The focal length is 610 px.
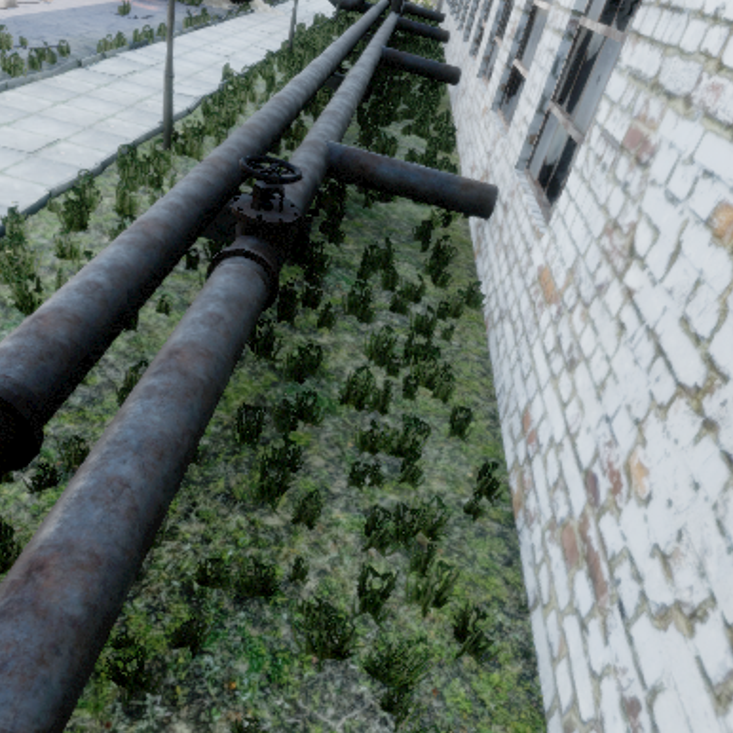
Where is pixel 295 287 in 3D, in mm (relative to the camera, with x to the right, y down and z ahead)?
(-991, -1083, 8607)

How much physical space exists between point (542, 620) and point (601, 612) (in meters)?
0.92

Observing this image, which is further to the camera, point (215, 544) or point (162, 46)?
point (162, 46)

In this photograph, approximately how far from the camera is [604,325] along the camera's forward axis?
4880 millimetres

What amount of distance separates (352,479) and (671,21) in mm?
4726

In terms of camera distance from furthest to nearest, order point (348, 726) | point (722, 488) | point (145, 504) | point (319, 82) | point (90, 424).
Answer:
point (319, 82) → point (90, 424) → point (348, 726) → point (145, 504) → point (722, 488)

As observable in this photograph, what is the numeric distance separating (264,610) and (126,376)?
259 centimetres

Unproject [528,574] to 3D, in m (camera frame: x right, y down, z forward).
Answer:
(1.41, 1.81, 5.14)

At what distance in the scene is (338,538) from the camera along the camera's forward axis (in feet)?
16.9

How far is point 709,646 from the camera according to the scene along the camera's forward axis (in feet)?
9.24

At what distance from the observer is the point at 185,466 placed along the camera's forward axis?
4.05m

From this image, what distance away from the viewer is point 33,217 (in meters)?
8.54

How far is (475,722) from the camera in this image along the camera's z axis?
4.08 metres

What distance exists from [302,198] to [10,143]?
5762mm

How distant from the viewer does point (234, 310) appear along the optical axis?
537 cm

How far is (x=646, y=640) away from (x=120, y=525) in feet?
9.80

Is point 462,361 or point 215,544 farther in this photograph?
point 462,361

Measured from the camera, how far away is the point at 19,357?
13.7 feet

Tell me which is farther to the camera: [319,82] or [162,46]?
[162,46]

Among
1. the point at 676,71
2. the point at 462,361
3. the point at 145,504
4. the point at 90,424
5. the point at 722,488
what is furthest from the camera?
the point at 462,361

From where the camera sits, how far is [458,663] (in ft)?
14.5

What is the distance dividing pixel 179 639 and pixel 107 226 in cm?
659

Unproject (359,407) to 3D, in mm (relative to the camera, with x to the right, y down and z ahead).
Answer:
(-67, 460, 6606)
